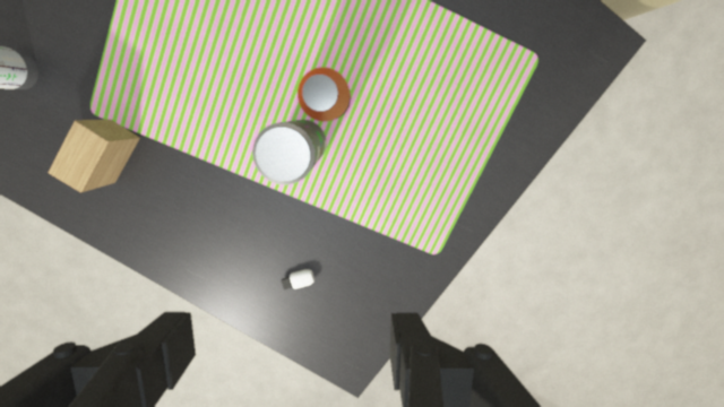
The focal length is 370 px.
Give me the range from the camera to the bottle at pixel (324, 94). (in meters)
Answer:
about 0.317 meters
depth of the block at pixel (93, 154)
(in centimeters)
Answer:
about 38.3 centimeters
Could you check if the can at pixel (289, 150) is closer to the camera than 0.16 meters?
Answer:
no
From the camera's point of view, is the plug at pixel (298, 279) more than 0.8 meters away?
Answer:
no
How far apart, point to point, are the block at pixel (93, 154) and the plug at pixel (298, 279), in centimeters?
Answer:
about 26.1 centimeters
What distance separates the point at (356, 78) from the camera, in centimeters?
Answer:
about 42.4 centimeters
